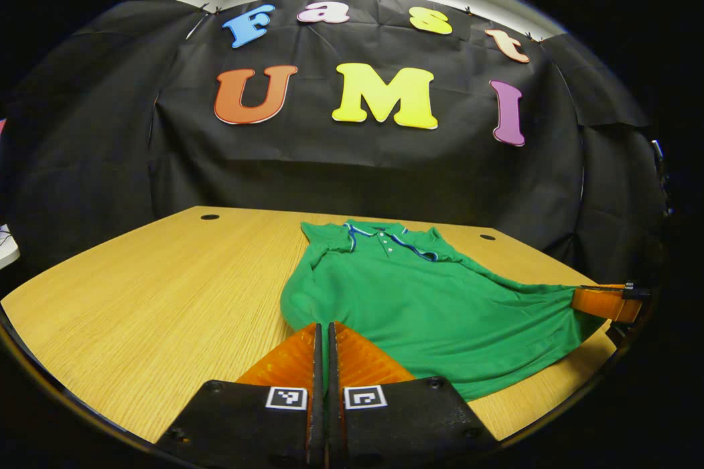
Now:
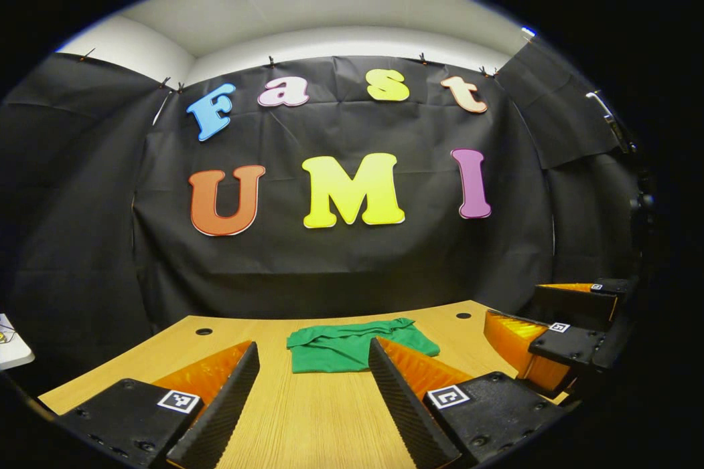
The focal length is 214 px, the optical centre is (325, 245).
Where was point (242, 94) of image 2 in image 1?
[281, 12]
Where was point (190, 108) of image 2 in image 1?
[226, 24]
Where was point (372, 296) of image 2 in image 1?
[394, 197]
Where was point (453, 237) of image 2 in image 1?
[485, 155]
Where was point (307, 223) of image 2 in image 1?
[335, 116]
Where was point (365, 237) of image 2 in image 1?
[394, 136]
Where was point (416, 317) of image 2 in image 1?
[437, 228]
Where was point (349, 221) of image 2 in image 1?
[380, 119]
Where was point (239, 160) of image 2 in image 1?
[271, 62]
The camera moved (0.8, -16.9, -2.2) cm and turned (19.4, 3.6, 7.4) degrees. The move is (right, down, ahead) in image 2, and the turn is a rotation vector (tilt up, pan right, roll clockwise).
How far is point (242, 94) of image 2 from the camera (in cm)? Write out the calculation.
Same point in image 1: (281, 12)
Lens distortion: too large to triangulate
Estimated depth ≈ 69.0 cm
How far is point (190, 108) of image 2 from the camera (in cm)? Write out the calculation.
Same point in image 1: (226, 24)
Lens distortion: too large to triangulate
Estimated depth ≈ 65.7 cm
